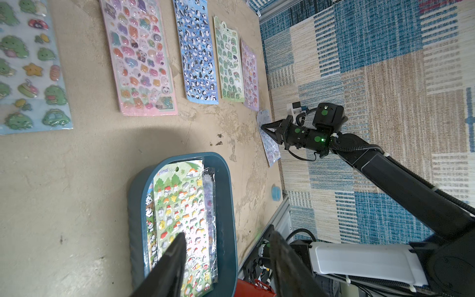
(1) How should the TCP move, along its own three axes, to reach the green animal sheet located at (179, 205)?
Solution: 8.1 cm to the left, 11.7 cm down, 13.6 cm forward
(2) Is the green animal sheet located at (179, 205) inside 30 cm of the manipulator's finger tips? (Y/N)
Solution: Y
